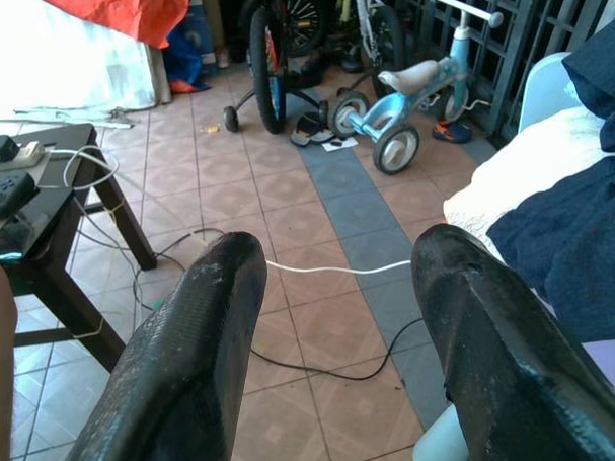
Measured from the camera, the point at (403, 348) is 960 mm away.
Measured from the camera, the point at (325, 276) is 1123 mm away.
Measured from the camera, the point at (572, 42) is 1151 mm away.
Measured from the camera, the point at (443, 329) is 87 mm away.
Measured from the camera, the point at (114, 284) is 1156 mm away.
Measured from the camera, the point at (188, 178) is 1486 mm away.
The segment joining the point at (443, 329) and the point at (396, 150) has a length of 1327 mm.
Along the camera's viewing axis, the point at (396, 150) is 1356 mm out.
